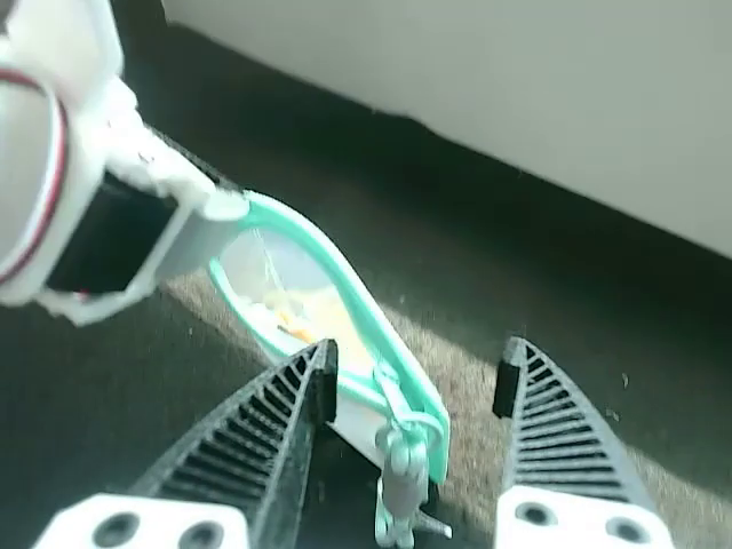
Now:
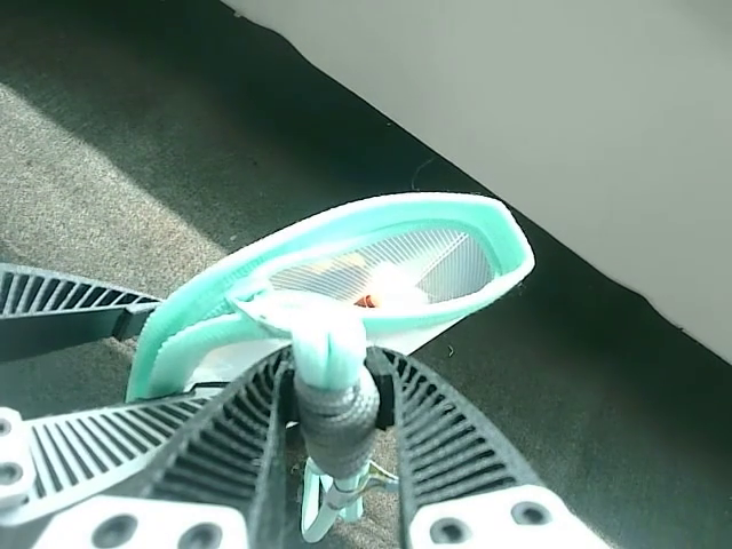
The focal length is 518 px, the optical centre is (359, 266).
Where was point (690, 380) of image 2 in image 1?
out of view
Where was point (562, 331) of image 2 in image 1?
out of view
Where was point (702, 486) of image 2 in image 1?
out of view
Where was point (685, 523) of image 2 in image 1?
out of view
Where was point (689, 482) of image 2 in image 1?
out of view
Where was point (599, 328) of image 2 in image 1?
out of view
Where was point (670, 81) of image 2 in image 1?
out of view
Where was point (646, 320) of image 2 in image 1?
out of view
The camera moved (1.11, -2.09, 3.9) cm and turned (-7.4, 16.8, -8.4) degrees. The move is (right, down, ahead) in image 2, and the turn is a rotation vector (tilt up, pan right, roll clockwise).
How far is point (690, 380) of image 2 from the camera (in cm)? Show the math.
Match in image 1: out of view, so can't triangulate
Depth ≈ 44.9 cm
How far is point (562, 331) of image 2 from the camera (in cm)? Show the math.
Match in image 1: out of view, so can't triangulate
Depth ≈ 44.4 cm
